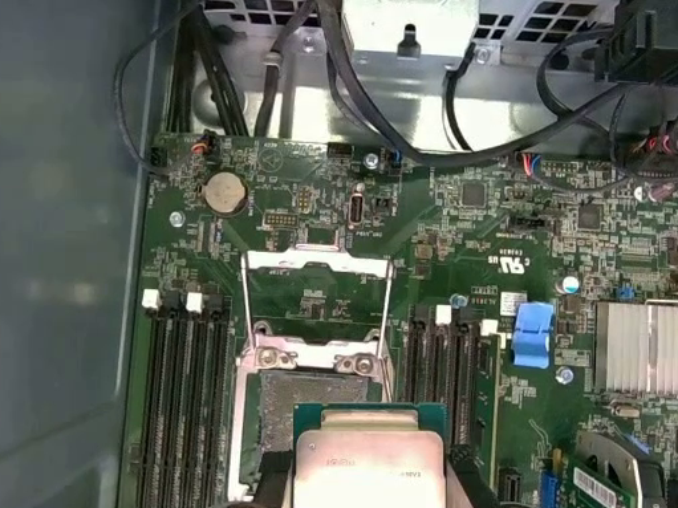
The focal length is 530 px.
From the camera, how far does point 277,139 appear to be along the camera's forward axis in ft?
0.871

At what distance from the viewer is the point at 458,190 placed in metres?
0.263

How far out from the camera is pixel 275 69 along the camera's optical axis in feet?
0.931

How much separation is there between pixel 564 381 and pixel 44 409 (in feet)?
0.733

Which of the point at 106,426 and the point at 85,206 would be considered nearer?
the point at 85,206

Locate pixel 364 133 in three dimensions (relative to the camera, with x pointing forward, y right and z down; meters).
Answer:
(0.279, 0.013, -0.064)

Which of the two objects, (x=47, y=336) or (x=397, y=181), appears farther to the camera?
(x=397, y=181)

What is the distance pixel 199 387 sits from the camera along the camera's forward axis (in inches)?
9.90

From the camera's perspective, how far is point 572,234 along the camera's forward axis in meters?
0.260

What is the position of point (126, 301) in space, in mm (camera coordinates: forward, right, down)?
(251, -101, 23)

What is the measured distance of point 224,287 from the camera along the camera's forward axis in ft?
0.849

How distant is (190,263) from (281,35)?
127 mm

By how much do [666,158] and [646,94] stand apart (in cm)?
3.5

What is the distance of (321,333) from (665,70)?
18.4cm

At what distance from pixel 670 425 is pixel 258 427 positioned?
0.652 ft

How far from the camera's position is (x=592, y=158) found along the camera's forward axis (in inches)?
10.86

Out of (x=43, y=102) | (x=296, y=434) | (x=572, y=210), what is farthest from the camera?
(x=572, y=210)

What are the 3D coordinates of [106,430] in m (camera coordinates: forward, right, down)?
(0.239, -0.107, 0.081)

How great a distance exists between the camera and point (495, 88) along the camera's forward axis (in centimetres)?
28.1

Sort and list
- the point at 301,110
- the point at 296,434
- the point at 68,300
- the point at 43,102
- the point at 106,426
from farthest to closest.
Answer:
the point at 301,110
the point at 106,426
the point at 68,300
the point at 43,102
the point at 296,434

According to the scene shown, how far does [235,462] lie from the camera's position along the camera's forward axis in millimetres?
249

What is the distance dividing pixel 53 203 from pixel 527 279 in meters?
0.209

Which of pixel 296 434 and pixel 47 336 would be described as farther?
pixel 47 336
